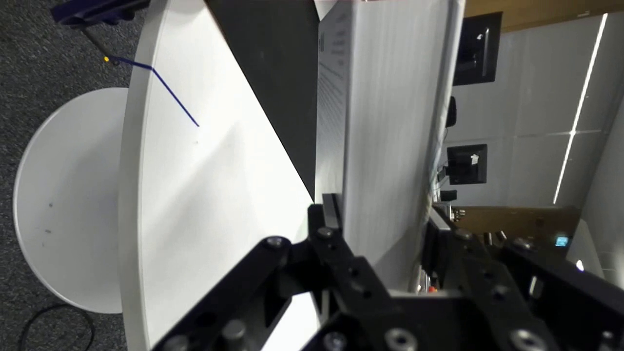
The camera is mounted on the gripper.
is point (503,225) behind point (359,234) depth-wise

Yes

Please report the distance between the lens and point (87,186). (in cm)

92.0cm

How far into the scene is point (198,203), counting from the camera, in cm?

31.0cm

